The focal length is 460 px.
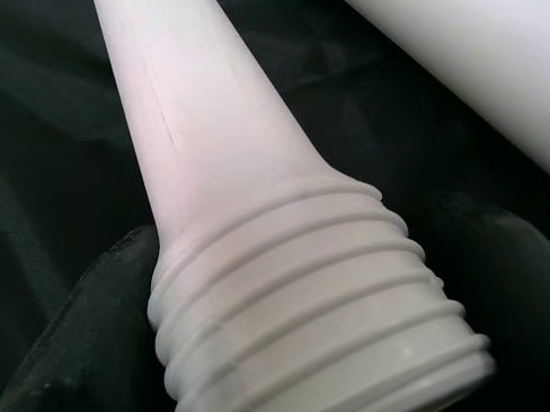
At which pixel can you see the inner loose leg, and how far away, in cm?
[237, 151], 7.6 cm

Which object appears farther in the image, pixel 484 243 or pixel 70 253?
pixel 70 253

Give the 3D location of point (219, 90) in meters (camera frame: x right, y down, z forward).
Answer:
(-0.011, -0.022, 0.087)

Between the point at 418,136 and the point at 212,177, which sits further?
the point at 418,136

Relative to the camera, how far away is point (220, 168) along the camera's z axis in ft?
0.24

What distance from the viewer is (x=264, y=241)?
0.205 feet

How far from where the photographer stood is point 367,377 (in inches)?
2.19

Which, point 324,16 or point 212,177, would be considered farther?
point 324,16

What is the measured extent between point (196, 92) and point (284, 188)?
0.03m

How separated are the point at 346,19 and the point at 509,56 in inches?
2.26

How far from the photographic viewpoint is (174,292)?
2.55 inches

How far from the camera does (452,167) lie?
106mm

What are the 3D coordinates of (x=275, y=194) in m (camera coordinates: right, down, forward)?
(0.000, -0.002, 0.067)

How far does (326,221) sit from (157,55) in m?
0.06

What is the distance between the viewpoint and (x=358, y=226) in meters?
0.07

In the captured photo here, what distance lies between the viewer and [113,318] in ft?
0.20

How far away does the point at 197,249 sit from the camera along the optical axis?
0.07 m

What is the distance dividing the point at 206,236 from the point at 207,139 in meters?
0.02
